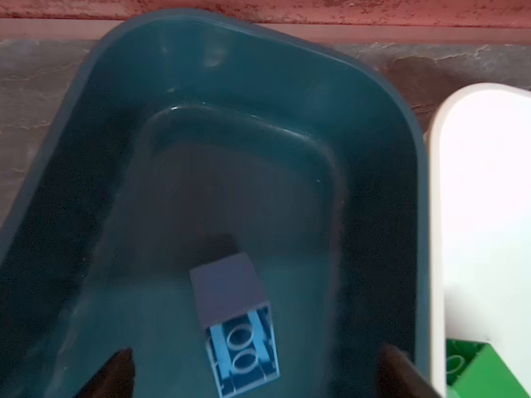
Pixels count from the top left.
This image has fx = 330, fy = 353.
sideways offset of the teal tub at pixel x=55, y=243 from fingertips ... 8.6 cm to the left
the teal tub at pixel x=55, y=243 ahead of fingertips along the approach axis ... 5.5 cm
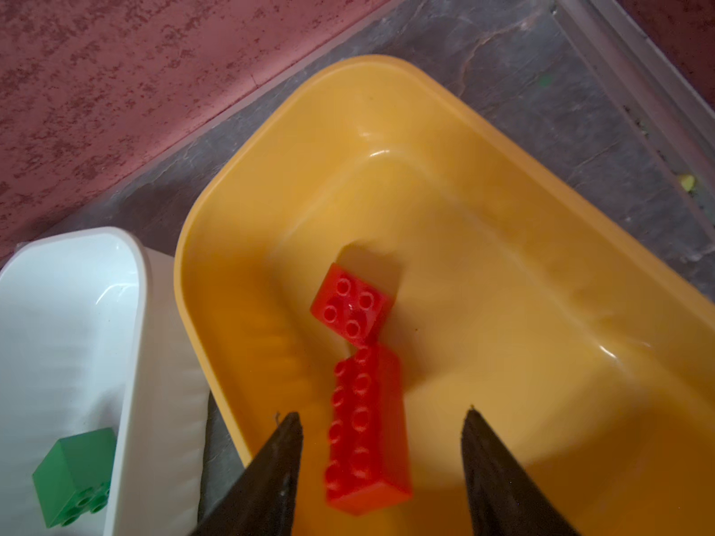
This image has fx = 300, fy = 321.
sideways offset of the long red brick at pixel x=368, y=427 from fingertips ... 0.3 cm to the left
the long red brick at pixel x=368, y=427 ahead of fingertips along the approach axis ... 1.9 cm
